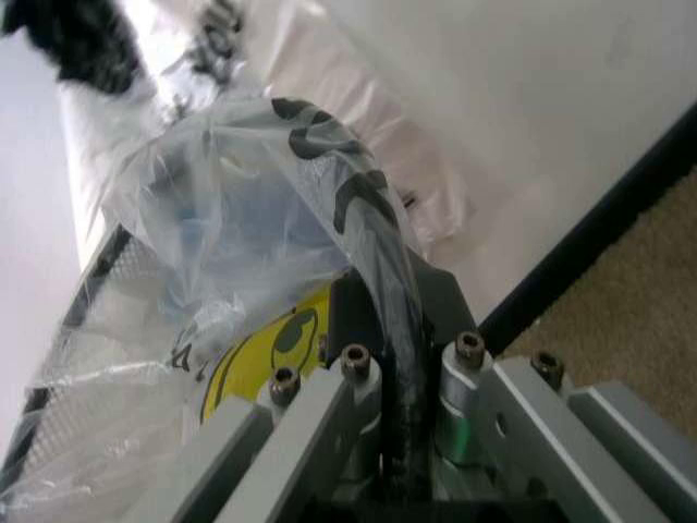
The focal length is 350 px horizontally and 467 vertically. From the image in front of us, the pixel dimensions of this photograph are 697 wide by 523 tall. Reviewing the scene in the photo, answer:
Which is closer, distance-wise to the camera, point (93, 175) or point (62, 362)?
point (62, 362)

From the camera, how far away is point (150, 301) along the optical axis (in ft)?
0.62

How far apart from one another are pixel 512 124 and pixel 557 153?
62mm

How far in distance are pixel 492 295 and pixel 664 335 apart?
17.4 cm

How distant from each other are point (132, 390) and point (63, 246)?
0.36 metres

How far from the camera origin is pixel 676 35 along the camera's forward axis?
0.35 meters

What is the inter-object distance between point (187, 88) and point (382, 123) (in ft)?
0.63

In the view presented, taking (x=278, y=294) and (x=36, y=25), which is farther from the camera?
(x=36, y=25)

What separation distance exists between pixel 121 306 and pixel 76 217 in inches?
9.15

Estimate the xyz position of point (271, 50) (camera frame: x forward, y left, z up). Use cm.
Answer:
(30.0, 6.2, 13.6)

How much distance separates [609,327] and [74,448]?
19.64 inches

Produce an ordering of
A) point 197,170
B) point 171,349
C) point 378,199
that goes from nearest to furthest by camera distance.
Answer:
point 378,199 → point 197,170 → point 171,349

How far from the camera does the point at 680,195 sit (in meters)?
0.40

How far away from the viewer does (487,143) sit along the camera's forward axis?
392 millimetres

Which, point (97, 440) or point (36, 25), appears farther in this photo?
point (36, 25)

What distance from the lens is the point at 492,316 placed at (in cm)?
48.3

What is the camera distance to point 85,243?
14.26 inches

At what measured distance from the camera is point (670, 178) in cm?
40.1

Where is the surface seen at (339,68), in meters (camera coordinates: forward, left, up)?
(0.288, 0.004, 0.120)

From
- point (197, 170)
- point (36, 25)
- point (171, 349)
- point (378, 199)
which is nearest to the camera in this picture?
point (378, 199)

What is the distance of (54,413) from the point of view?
0.17 meters

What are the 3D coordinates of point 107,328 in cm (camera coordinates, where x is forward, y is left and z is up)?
(18.8, 12.7, -2.6)

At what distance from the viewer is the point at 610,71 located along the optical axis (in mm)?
365
